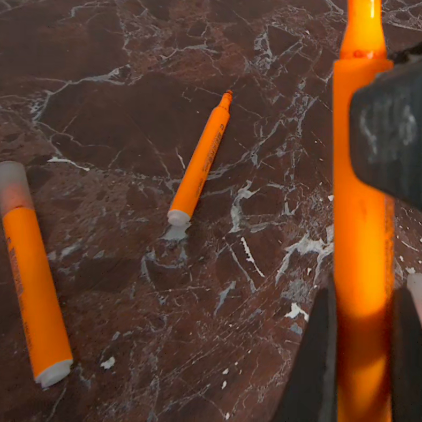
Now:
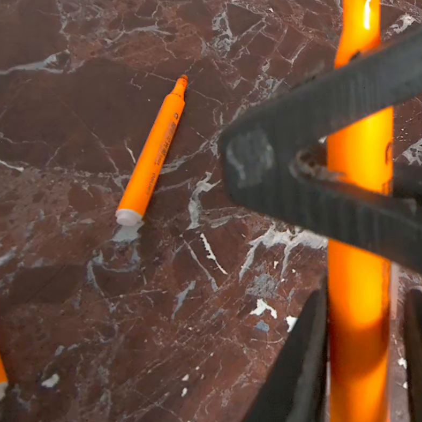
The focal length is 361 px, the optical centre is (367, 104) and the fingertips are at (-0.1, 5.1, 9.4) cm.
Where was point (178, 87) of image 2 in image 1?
[224, 100]
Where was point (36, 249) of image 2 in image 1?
[98, 242]
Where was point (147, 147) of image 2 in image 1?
[195, 154]
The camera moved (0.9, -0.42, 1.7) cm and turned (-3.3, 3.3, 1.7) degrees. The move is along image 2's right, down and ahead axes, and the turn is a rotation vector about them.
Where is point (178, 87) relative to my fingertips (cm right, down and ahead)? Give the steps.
Match in image 1: (224, 100)
Lens distortion: small
Corrected for the turn = (224, 100) rotated by (3.3, -3.3, -1.7) degrees = (199, 83)
Shift in x = 199 - 178 = 21 px
Pixels from centre = 199 - 367 = -168 px
Depth = (focal length * move right - pixels from centre * move ahead) / shift = (361 * 0.9 - (-168) * 1.7) / 21 = (324.9 - (-285.6)) / 21 = 610.5 / 21 = 29.1 cm
Right of the camera = (x - centre x) * depth / focal length = (178 - 367) * 29.1 / 361 = -15.2 cm
Down from the camera = (y - centre y) * depth / focal length = (87 - 104) * 29.1 / 361 = -1.4 cm
From the fingertips = (right, down, depth) - fingertips = (-15.2, -1.4, 29.1) - (-0.1, 5.1, 9.4) = (-15.1, -6.5, 19.7) cm
Between the fingers? no
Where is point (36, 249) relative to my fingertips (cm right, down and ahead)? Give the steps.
Match in image 1: (98, 242)
Lens distortion: small
Corrected for the turn = (98, 242) rotated by (3.3, -3.3, -1.7) degrees = (75, 233)
Shift in x = 75 - 36 = 39 px
Pixels from centre = 75 - 367 = -292 px
Depth = (focal length * move right - pixels from centre * move ahead) / shift = (361 * 0.9 - (-292) * 1.7) / 39 = (324.9 - (-496.4)) / 39 = 821.3 / 39 = 21.1 cm
Right of the camera ≈ -19.4 cm
Down from the camera ≈ 8.0 cm
From the fingertips = (right, down, depth) - fingertips = (-19.4, 8.0, 21.1) - (-0.1, 5.1, 9.4) = (-19.3, 2.9, 11.7) cm
Between the fingers? no
